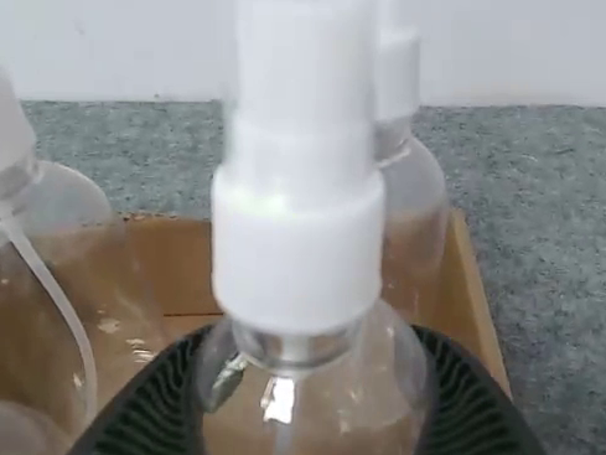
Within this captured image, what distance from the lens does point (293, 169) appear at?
0.067 m

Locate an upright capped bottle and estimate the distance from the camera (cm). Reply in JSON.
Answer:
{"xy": [300, 256], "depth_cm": 7.0}

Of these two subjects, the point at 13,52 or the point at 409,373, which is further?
the point at 13,52

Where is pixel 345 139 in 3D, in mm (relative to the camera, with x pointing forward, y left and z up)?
(67, -5, 11)

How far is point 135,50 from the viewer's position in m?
0.312

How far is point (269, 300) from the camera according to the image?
7.4 cm

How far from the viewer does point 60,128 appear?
0.319 metres

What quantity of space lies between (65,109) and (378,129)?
0.875 ft

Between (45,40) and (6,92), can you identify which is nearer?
(6,92)

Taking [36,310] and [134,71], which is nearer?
[36,310]

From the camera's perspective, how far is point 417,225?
13.6cm

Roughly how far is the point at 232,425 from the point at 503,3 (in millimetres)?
255

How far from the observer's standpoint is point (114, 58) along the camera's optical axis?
31.8 centimetres

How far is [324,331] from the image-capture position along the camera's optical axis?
0.252 ft

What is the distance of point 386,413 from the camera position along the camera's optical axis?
86 mm

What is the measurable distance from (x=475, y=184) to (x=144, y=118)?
0.607ft

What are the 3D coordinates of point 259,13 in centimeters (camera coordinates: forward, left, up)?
(6.1, 0.5, 2.3)

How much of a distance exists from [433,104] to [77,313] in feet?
0.754
